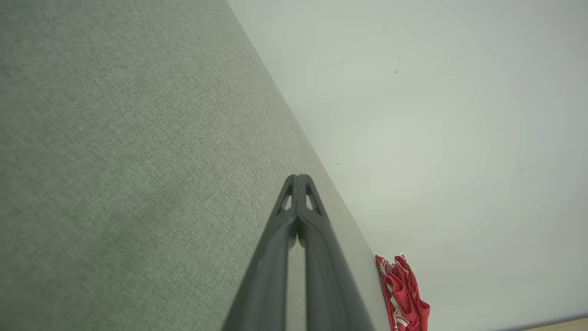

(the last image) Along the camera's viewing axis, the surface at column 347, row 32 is 0.411 metres out.
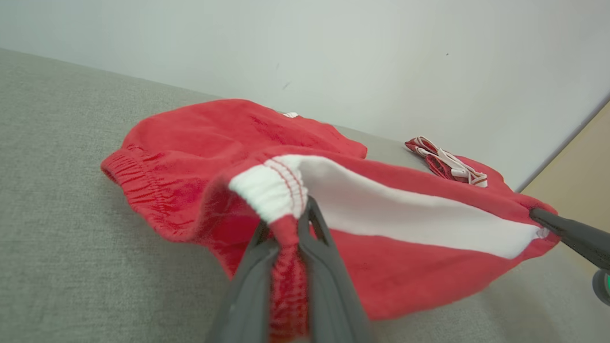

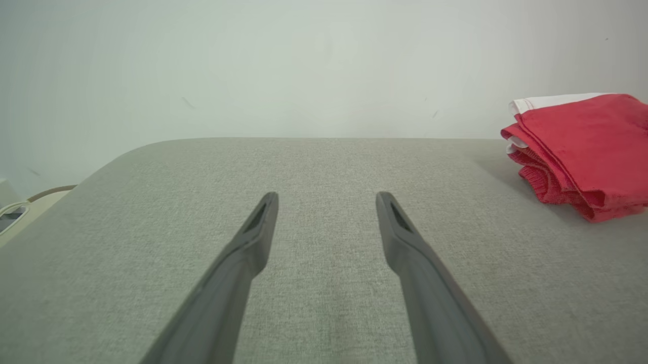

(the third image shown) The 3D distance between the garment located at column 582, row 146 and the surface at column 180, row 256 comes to 0.384 metres.
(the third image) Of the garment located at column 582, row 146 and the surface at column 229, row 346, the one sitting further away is the garment located at column 582, row 146.
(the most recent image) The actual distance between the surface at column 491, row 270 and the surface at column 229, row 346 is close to 0.194 metres.
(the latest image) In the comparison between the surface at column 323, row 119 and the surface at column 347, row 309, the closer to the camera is the surface at column 347, row 309.
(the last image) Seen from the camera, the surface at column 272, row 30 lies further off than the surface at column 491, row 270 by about 0.272 metres.
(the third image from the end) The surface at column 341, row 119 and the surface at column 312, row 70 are 0.129 metres apart.
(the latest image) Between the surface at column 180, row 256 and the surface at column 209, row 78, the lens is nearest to the surface at column 180, row 256.
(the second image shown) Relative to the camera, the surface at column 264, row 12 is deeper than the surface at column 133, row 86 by 0.194 metres.
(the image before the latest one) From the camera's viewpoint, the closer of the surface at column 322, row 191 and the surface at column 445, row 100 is the surface at column 322, row 191.
